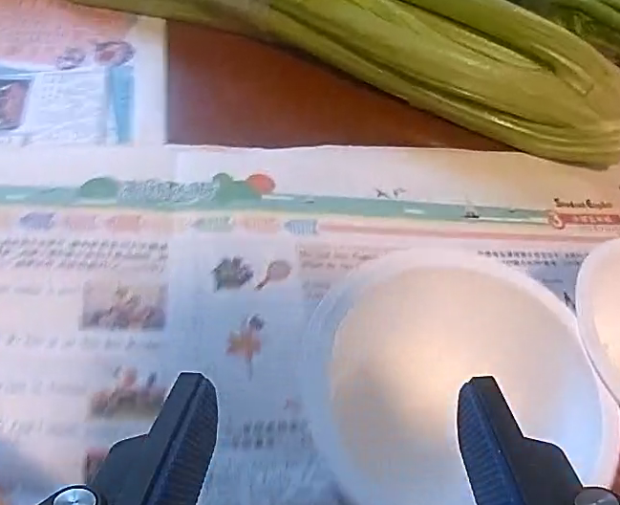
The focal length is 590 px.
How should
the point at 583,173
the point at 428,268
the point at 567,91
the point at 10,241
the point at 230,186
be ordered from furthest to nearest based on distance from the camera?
the point at 583,173
the point at 567,91
the point at 230,186
the point at 10,241
the point at 428,268

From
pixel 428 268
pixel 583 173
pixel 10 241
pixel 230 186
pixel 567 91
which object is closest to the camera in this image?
pixel 428 268

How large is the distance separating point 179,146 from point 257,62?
0.092m

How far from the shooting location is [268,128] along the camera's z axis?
0.311m

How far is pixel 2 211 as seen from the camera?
245 mm

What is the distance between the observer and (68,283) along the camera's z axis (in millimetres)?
230

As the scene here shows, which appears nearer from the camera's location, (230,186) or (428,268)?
(428,268)

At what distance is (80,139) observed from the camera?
0.284 metres

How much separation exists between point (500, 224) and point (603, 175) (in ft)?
0.352

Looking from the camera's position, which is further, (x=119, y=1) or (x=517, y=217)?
(x=119, y=1)

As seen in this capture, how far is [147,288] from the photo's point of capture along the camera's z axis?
236mm

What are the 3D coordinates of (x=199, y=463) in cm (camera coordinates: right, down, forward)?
(-2.1, 4.0, 10.6)

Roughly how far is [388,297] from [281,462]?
70mm

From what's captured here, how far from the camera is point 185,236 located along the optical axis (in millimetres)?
256

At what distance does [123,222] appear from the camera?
0.255 m

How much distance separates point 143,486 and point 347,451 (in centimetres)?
8.1

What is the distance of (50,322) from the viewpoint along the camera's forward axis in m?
0.218

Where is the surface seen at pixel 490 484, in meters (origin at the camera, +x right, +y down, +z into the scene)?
(0.031, 0.040, 0.093)

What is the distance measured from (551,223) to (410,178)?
83 millimetres

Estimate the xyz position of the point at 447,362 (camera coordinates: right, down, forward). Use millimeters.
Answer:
(49, 39, 205)

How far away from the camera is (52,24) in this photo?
34.2 cm

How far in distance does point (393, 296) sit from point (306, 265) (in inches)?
2.69

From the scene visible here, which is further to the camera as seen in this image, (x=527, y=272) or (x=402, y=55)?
(x=402, y=55)
